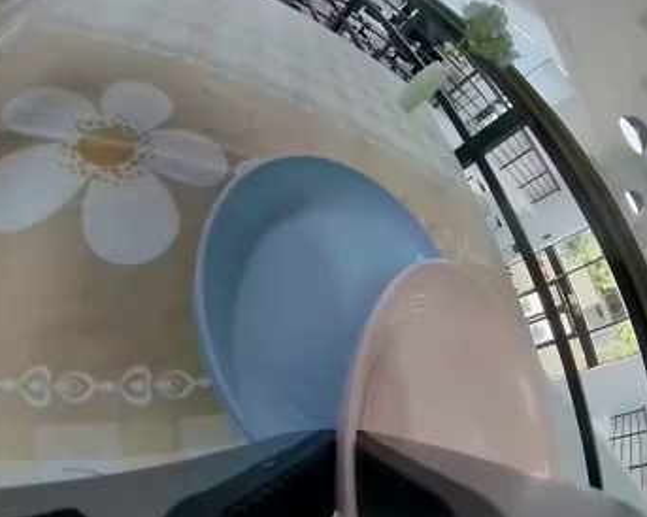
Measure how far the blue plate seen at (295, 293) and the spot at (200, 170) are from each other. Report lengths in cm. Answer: 12.0 cm
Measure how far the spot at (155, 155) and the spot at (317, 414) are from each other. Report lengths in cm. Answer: 21.5 cm
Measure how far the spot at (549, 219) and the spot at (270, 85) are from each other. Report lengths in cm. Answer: 724.7 cm
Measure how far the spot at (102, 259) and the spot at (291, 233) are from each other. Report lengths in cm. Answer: 12.8 cm
